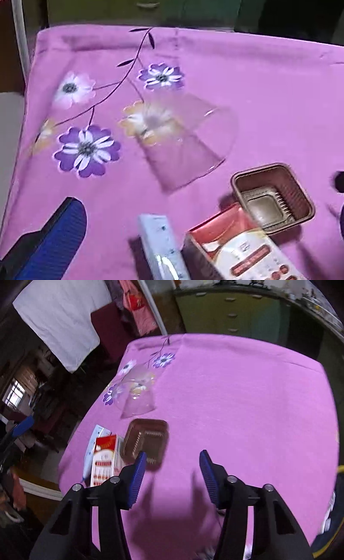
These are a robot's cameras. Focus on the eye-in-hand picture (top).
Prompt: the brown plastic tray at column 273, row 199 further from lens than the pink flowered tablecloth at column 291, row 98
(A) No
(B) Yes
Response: (A) No

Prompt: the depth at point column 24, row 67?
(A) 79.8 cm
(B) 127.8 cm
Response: (B) 127.8 cm

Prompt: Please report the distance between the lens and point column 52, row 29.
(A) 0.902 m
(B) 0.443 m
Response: (B) 0.443 m

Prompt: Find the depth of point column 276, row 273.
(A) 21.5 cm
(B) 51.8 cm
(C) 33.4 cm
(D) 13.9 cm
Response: (A) 21.5 cm

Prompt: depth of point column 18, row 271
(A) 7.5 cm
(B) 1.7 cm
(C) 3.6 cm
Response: (A) 7.5 cm

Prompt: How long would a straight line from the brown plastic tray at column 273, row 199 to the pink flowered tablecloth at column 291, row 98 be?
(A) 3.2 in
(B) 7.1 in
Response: (B) 7.1 in

